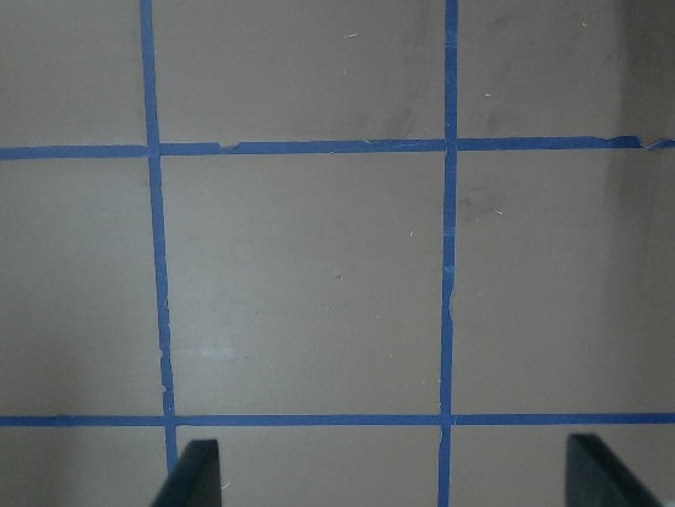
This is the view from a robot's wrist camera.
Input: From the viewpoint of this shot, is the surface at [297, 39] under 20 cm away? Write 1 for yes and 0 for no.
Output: 0
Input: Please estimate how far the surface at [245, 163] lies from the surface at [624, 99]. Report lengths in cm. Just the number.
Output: 31.1
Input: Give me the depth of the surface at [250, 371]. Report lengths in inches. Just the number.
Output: 19.8
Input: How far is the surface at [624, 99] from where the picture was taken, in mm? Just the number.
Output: 451
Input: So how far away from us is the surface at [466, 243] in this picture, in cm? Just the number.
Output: 47.6
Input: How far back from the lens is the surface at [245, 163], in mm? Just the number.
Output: 472
